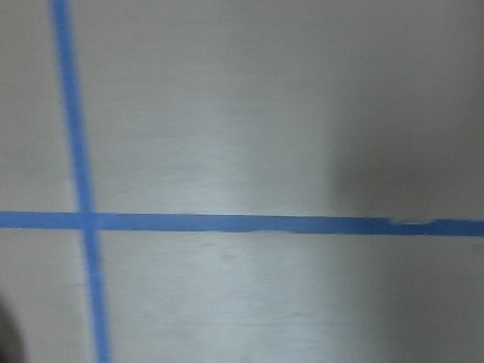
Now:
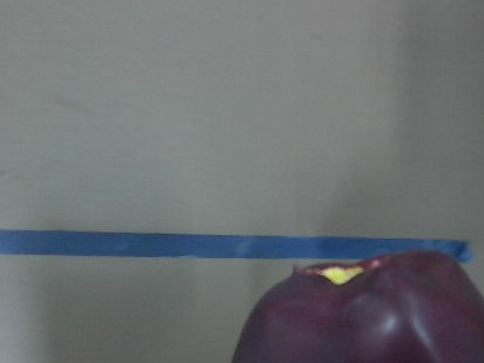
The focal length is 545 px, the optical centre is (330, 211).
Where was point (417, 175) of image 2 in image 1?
out of view
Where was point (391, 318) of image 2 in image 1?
out of view
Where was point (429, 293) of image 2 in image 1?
out of view
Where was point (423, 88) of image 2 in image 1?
out of view
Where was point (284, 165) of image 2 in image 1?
out of view
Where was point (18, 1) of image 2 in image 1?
out of view
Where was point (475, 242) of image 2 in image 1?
out of view
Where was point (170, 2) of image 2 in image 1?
out of view
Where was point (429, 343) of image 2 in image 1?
out of view
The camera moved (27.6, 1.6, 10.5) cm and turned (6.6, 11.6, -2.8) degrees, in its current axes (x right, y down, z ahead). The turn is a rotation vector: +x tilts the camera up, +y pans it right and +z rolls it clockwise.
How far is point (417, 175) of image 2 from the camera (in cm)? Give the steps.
In image 1: out of view, so can't triangulate
Depth ≈ 24.0 cm
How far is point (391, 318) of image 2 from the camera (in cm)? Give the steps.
In image 1: out of view, so can't triangulate
Depth ≈ 15.9 cm
